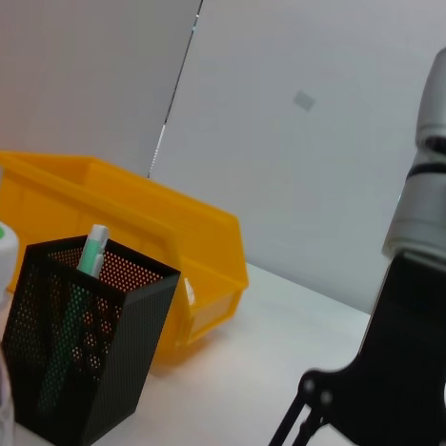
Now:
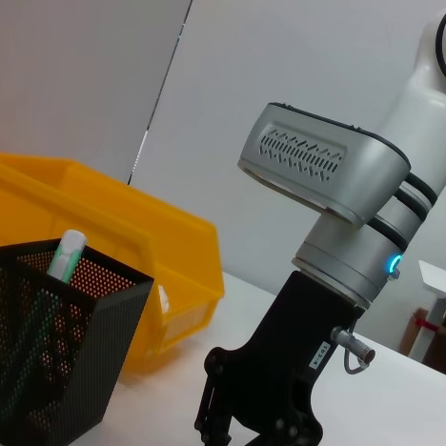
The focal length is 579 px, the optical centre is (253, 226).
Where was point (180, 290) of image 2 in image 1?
[205, 281]
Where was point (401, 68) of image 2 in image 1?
[418, 51]
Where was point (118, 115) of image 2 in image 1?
[136, 110]
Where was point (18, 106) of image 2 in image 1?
[39, 105]
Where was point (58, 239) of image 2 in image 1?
[85, 236]
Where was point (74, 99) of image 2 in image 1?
[93, 96]
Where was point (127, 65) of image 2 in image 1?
[143, 60]
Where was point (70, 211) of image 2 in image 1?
[96, 207]
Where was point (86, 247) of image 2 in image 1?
[113, 242]
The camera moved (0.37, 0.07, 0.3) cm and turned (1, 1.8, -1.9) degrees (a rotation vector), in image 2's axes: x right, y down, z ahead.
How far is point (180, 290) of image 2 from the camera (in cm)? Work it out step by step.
Same point in image 1: (205, 281)
Lens distortion: small
Corrected for the turn = (205, 281) rotated by (-1, -1.8, 1.9) degrees = (185, 289)
Disparity in x = 185 − 180 = 5 px, too small to triangulate
Estimated depth ≈ 58.0 cm
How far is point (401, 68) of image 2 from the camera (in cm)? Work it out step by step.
Same point in image 1: (418, 51)
Lens distortion: small
Corrected for the turn = (418, 51) rotated by (-1, -1.8, 1.9) degrees = (403, 69)
Disparity in x = 403 − 401 = 2 px, too small to triangulate
Estimated depth ≈ 83.4 cm
